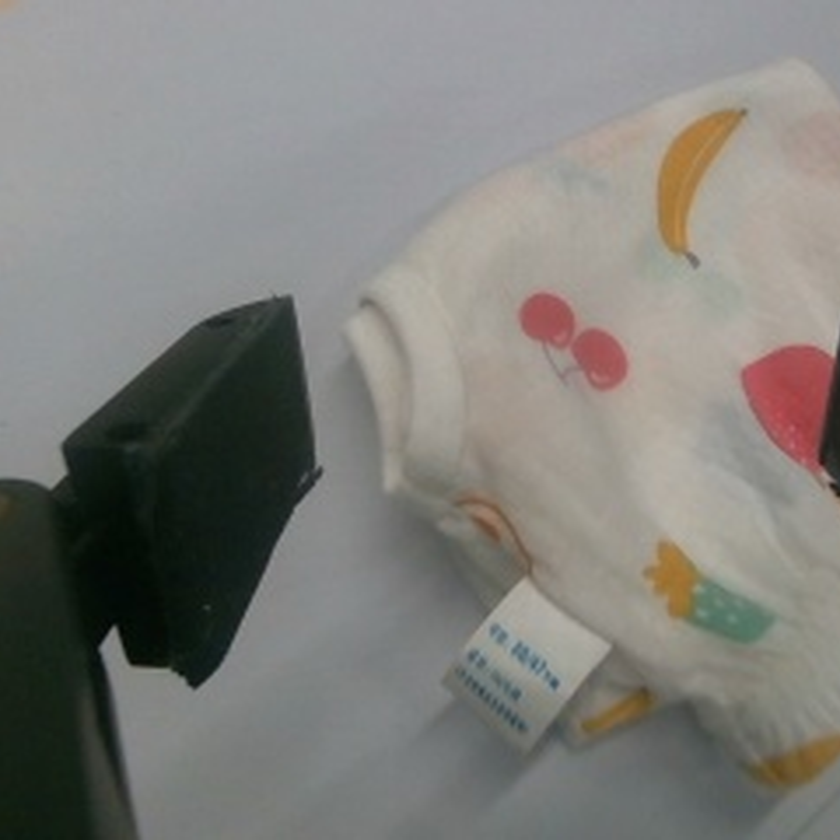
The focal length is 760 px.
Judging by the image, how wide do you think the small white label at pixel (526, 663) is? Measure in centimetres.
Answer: 2.0 cm
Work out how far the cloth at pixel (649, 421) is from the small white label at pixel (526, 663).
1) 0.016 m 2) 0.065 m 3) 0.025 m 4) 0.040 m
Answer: 2
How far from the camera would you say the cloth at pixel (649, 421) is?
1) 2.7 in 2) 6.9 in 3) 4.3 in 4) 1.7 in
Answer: 2
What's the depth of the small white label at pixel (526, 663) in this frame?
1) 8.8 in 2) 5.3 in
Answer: 2
